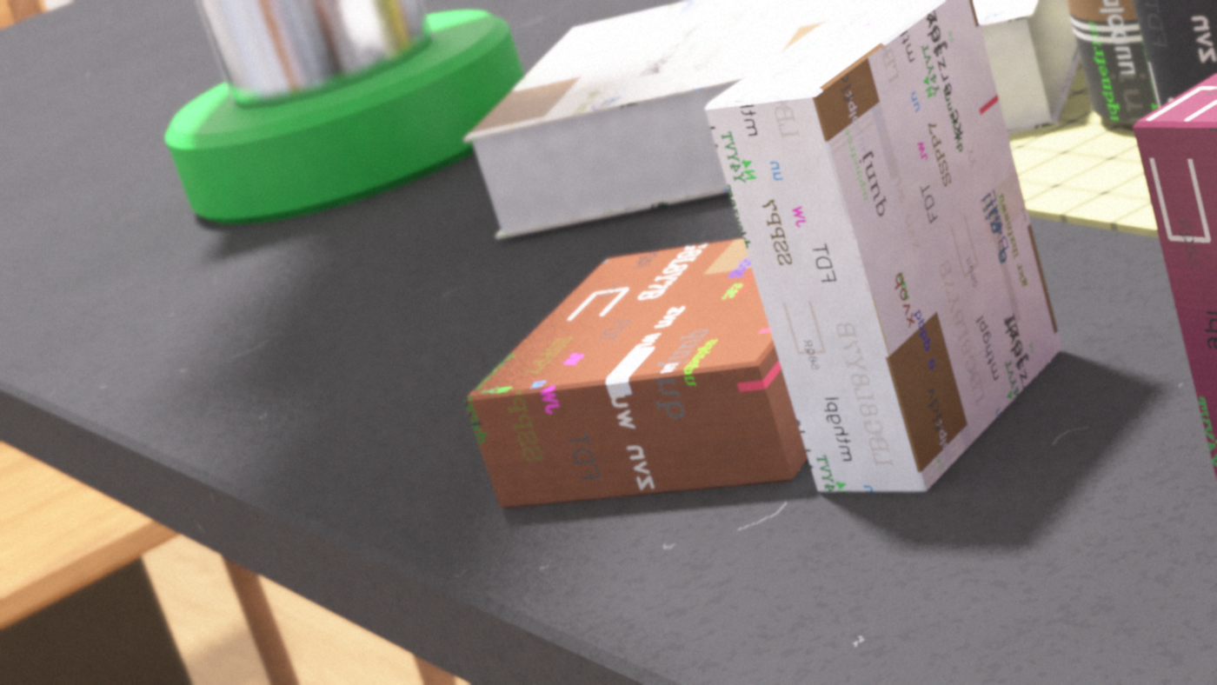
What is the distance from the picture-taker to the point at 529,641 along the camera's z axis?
19.33 inches

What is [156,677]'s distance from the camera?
239.4 cm

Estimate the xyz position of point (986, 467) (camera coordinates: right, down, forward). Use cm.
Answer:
(7.6, 2.5, 49.2)

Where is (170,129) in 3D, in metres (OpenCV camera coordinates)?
(-0.161, -0.078, 0.898)

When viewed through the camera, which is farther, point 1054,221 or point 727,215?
point 727,215

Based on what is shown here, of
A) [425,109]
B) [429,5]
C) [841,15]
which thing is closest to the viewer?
[841,15]

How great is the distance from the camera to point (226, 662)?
109.25 inches

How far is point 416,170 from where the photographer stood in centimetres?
85.4

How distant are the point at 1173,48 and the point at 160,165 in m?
0.543

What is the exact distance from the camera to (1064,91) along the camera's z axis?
711 millimetres

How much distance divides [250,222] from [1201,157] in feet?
1.670

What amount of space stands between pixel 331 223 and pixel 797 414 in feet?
1.210

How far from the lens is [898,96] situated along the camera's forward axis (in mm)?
485

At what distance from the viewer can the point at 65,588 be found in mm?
1879

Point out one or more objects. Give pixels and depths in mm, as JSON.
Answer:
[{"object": "box", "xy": [642, 387], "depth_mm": 519}]

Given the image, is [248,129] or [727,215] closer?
[727,215]

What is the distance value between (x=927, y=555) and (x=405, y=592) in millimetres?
131

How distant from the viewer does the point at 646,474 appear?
1.732 feet
